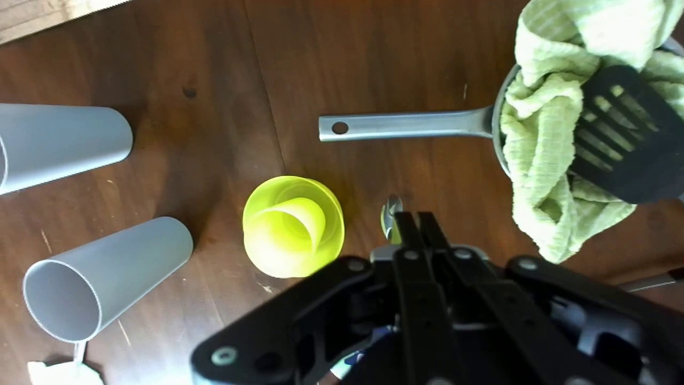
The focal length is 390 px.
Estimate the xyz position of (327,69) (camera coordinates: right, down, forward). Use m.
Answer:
(-0.020, -0.140, 0.436)

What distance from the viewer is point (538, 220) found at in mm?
317

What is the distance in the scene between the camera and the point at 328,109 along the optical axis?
0.446 m

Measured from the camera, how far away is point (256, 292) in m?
0.529

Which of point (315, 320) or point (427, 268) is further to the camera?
point (427, 268)

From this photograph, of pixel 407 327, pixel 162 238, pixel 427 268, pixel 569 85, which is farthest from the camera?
pixel 162 238

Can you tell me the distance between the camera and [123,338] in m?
0.600

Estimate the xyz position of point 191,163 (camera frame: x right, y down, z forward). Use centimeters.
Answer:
(-19.7, -4.1, 50.1)

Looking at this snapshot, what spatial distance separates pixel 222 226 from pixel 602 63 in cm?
44.3

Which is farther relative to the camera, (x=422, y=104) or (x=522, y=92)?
(x=422, y=104)

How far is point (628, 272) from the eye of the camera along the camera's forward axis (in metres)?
0.423

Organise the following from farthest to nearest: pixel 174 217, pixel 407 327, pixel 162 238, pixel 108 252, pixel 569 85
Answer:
pixel 174 217 → pixel 162 238 → pixel 108 252 → pixel 569 85 → pixel 407 327

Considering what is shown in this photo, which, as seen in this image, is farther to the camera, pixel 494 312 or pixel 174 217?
pixel 174 217

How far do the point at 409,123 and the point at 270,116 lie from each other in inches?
7.53

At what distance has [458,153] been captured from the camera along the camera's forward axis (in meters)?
0.429

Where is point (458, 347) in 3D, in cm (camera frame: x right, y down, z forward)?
(2.3, 3.0, 7.9)

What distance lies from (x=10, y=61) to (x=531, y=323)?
0.681 meters

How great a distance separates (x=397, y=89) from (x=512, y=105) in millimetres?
134

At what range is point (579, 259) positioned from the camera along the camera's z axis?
1.410ft

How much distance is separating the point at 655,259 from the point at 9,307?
89.9cm

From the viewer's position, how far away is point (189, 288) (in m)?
0.551

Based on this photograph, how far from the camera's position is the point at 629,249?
417mm

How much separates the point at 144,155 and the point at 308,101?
236 millimetres
